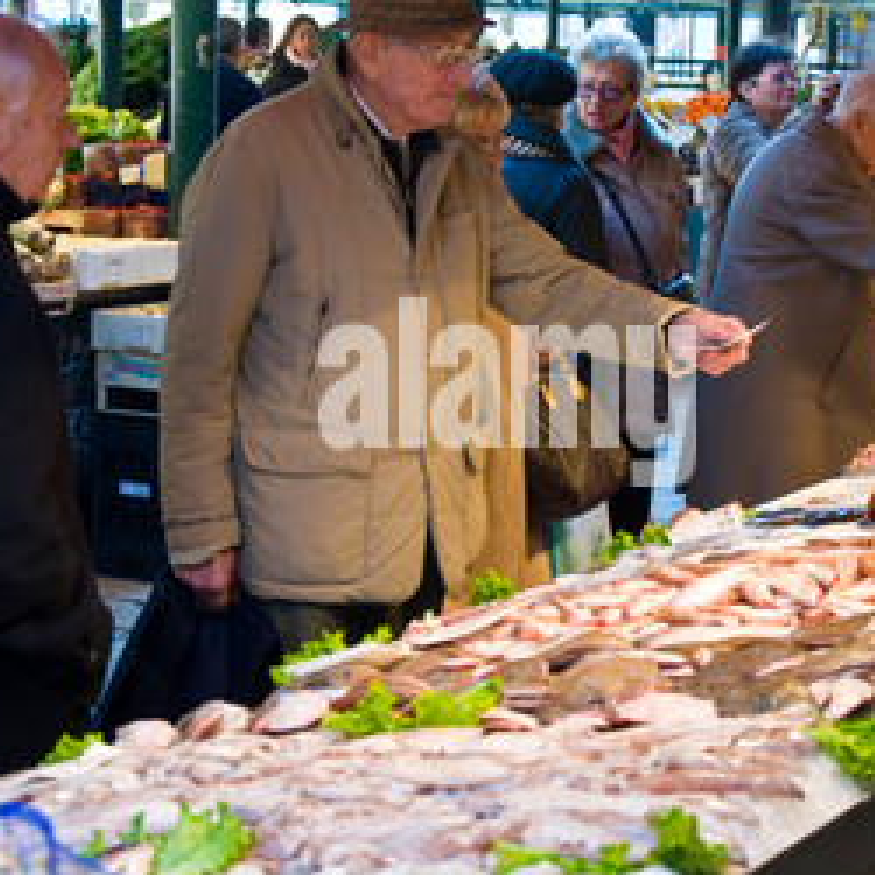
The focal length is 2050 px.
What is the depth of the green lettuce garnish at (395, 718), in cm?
281.2
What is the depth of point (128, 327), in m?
6.887
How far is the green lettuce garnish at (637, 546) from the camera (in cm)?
434.4
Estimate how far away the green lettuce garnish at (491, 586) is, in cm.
387.3
